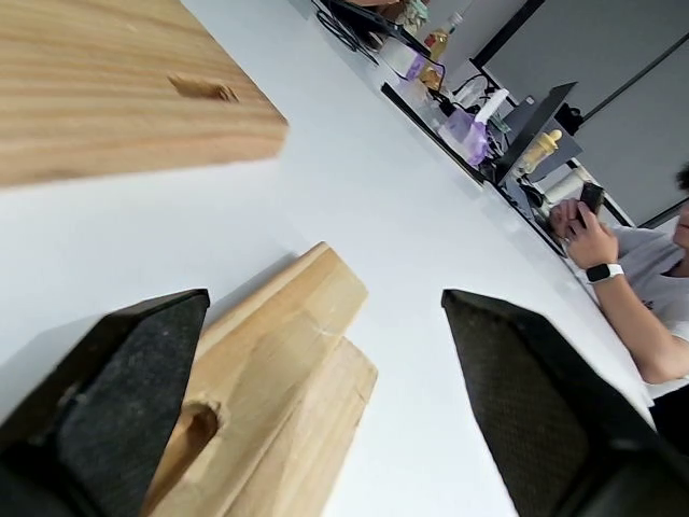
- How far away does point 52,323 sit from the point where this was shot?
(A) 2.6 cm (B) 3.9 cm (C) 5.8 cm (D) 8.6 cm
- (D)
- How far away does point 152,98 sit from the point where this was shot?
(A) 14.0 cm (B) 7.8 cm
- (A)
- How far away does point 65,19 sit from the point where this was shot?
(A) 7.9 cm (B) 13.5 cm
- (B)
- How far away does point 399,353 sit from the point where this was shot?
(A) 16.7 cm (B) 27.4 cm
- (A)
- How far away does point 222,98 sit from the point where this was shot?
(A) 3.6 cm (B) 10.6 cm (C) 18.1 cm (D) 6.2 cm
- (C)
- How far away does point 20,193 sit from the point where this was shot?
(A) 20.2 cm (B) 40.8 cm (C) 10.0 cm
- (C)
